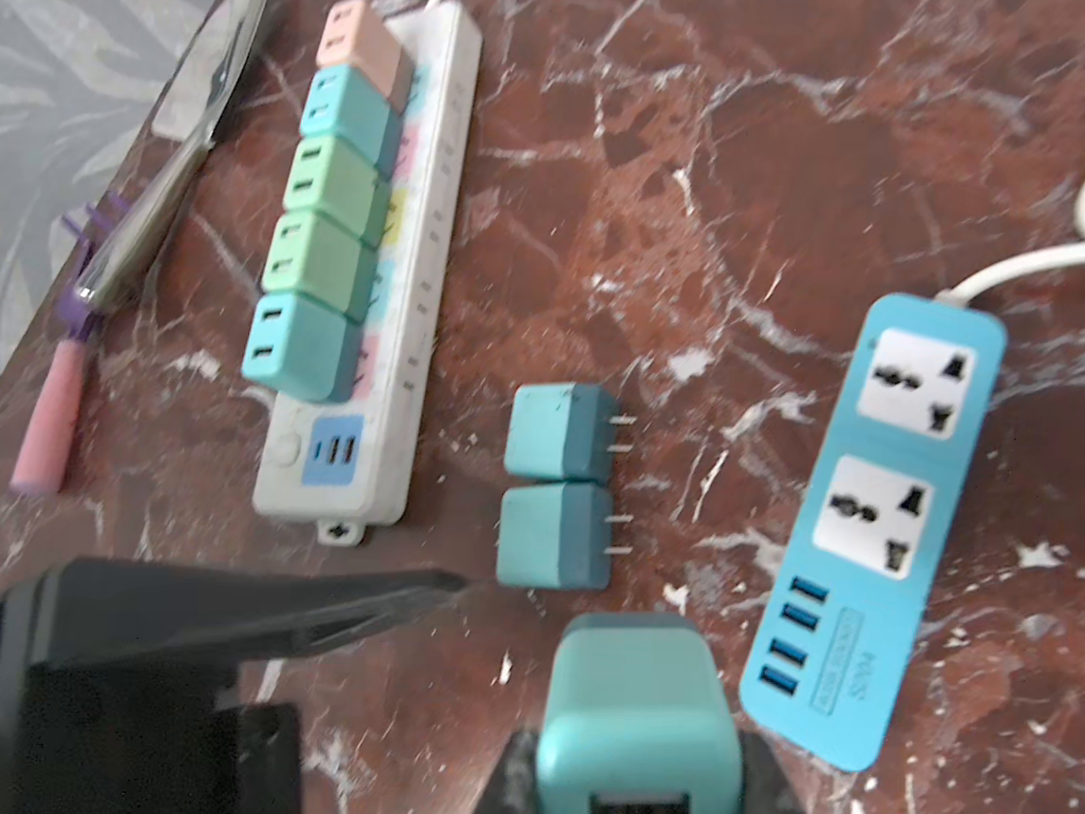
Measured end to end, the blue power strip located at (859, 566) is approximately 15.9 centimetres.
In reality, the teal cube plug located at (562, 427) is 5.0 centimetres wide.
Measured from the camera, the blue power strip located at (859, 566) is 23.0 centimetres away.
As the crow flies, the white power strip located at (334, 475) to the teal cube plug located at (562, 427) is 12.6 centimetres.
